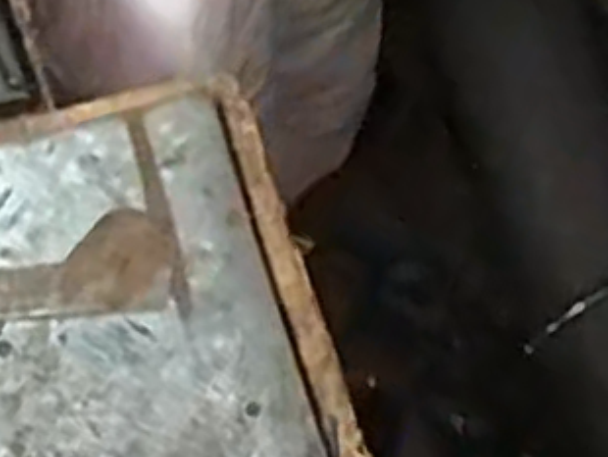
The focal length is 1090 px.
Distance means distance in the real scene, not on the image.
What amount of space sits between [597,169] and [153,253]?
4.124 feet

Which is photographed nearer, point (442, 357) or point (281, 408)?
point (281, 408)

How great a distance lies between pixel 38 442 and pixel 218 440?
0.09 m

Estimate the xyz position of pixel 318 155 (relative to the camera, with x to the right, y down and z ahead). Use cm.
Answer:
(1.9, -10.2, 157.8)

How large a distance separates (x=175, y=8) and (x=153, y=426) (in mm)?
593

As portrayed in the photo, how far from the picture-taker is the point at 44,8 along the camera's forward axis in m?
1.11

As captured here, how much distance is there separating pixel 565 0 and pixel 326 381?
1325 millimetres

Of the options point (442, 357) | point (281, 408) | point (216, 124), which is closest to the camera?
point (281, 408)

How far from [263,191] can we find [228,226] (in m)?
0.04

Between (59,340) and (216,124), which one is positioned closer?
(59,340)

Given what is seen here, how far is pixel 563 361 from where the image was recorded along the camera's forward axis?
5.096 feet

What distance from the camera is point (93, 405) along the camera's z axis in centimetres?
54.8

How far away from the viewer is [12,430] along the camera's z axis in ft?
1.77

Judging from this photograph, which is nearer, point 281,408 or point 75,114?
point 281,408

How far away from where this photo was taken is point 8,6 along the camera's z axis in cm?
73.0

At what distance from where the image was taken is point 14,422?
0.54 m

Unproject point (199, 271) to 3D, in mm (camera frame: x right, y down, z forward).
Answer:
(-57, 23, 588)

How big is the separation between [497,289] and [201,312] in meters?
1.20

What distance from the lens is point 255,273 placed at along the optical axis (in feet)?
1.94

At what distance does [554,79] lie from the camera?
5.745 ft

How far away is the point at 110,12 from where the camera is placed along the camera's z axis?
3.539 feet

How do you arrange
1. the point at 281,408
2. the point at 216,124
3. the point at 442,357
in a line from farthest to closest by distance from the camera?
the point at 442,357, the point at 216,124, the point at 281,408

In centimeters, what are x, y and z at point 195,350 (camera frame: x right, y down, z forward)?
(-5.6, 6.3, 56.3)
